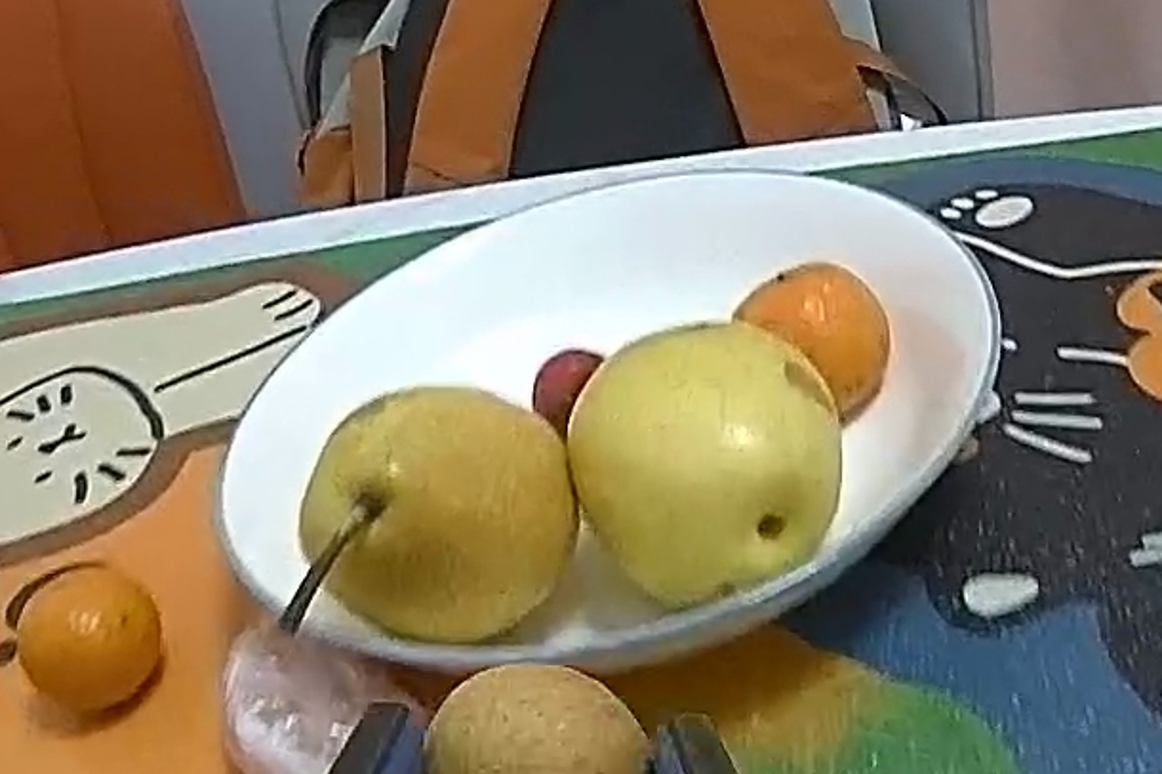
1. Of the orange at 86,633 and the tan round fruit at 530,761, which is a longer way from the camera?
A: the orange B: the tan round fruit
A
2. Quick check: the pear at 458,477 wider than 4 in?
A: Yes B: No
B
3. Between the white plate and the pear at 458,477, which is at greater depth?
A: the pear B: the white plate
B
